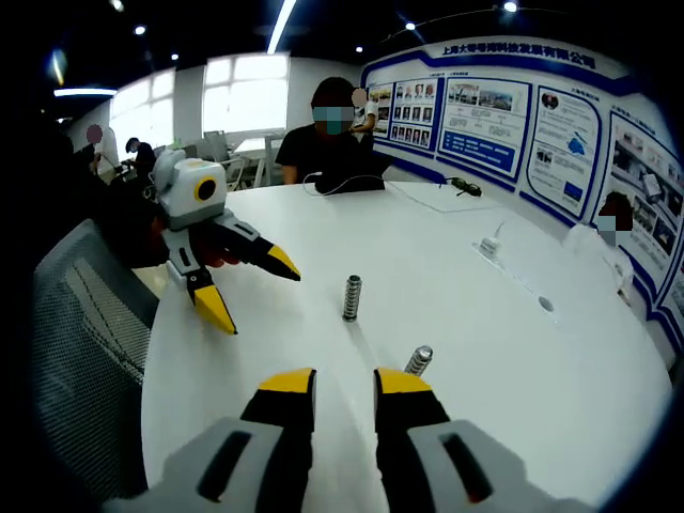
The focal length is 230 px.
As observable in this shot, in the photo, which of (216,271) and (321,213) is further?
(321,213)

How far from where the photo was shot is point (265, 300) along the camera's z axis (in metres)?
0.263

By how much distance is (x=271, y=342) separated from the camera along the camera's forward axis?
21.5 cm

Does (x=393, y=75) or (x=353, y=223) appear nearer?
(x=353, y=223)

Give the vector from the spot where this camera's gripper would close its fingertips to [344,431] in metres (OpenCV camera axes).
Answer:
(-0.005, 0.073, 0.021)

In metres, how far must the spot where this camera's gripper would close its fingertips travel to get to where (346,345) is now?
0.098

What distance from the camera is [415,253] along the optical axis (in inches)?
15.11

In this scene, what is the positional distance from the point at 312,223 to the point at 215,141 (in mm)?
2152

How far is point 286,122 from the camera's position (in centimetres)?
371.9

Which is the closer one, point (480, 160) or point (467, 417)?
point (467, 417)

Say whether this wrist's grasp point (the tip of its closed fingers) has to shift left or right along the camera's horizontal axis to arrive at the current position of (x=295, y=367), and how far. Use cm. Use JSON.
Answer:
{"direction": "left", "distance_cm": 5.2}

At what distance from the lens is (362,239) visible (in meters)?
0.408

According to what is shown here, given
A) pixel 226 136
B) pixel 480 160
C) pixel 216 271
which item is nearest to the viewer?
pixel 216 271

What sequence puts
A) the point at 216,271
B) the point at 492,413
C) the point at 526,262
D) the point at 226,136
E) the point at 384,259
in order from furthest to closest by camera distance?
the point at 226,136
the point at 526,262
the point at 384,259
the point at 216,271
the point at 492,413

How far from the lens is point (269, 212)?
0.493 metres

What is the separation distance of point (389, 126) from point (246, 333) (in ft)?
12.975

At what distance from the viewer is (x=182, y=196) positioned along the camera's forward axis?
16.0 cm

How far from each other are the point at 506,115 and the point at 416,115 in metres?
1.472

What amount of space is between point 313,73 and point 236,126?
73.54 inches

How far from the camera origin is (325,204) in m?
0.550

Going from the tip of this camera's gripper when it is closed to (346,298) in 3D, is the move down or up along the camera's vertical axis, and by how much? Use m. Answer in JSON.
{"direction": "up", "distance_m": 0.026}

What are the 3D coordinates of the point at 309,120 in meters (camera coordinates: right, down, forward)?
(-0.733, -2.924, 3.849)

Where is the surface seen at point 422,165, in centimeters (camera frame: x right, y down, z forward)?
(107.1, -138.6, 279.3)

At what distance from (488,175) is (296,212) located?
7.381 ft

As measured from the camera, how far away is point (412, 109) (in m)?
2.626

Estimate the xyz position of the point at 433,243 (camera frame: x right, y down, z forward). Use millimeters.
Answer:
(175, -43, 425)

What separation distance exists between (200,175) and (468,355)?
0.334m
